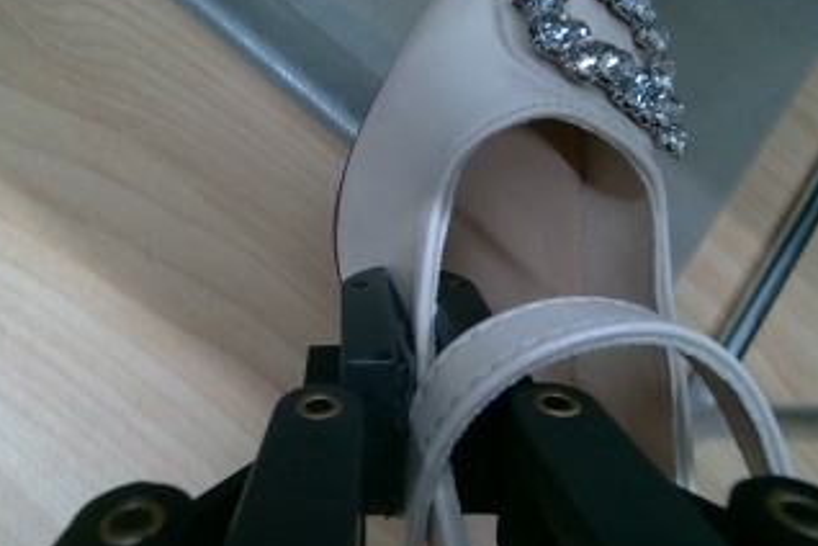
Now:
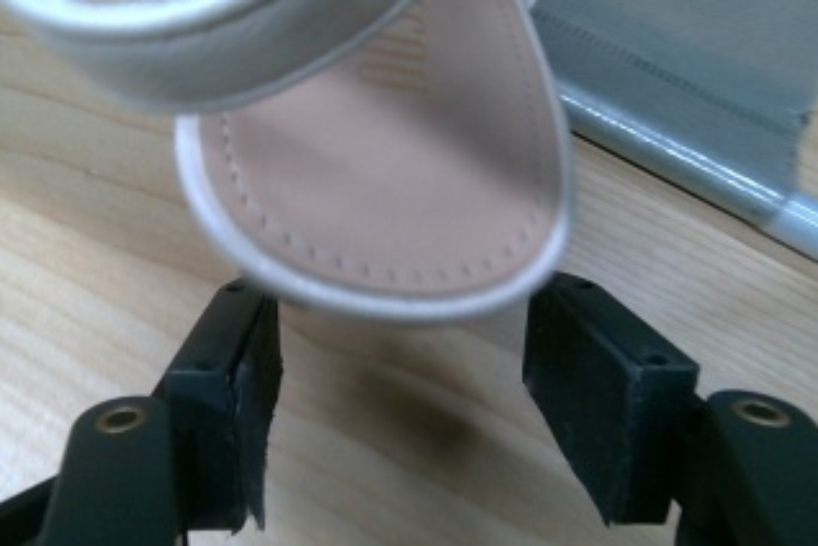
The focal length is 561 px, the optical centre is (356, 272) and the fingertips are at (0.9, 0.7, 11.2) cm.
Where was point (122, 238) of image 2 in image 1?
[171, 311]
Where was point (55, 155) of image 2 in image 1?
[124, 234]
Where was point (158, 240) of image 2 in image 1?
[199, 318]
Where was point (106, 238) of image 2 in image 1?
[158, 309]
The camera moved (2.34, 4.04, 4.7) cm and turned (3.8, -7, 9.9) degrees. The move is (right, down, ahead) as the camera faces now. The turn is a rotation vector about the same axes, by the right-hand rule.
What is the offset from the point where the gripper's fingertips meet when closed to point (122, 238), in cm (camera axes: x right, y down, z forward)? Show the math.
Same point in image 1: (171, 311)
Lens distortion: small
Without the rotation = (171, 311) rotated by (-3.8, 7, -9.9) degrees = (255, 371)
Parallax in x = 255 - 122 = 133 px
Pixels from centre = 255 - 356 = -101 px
Depth = (focal length * move right - pixels from centre * move ahead) / parallax = (561 * 2.34 - (-101) * 4.7) / 133 = (1312.74 - (-474.7)) / 133 = 1787.44 / 133 = 13.4 cm
Right of the camera = (x - centre x) * depth / focal length = (122 - 356) * 13.4 / 561 = -5.6 cm
Down from the camera = (y - centre y) * depth / focal length = (238 - 272) * 13.4 / 561 = -0.8 cm
From the fingertips = (right, down, depth) - fingertips = (-5.6, -0.8, 13.4) - (0.9, 0.7, 11.2) = (-6.5, -1.5, 2.2) cm
Would closing now pinch that exact spot? no
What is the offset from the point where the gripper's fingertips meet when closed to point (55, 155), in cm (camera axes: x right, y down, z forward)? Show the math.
Same point in image 1: (124, 234)
Lens distortion: small
Without the rotation = (124, 234) rotated by (-3.8, 7, -9.9) degrees = (201, 305)
Parallax in y = 305 - 155 = 150 px
Pixels from centre = 305 - 272 = 33 px
Depth = (focal length * move down - pixels from centre * move ahead) / parallax = (561 * 4.04 - 33 * 4.7) / 150 = (2266.44 - 155.1) / 150 = 2111.34 / 150 = 14.1 cm
Right of the camera = (x - centre x) * depth / focal length = (55 - 356) * 14.1 / 561 = -7.6 cm
Down from the camera = (y - centre y) * depth / focal length = (155 - 272) * 14.1 / 561 = -2.9 cm
From the fingertips = (right, down, depth) - fingertips = (-7.6, -2.9, 14.1) - (0.9, 0.7, 11.2) = (-8.5, -3.6, 2.9) cm
Would closing now pinch that exact spot? no
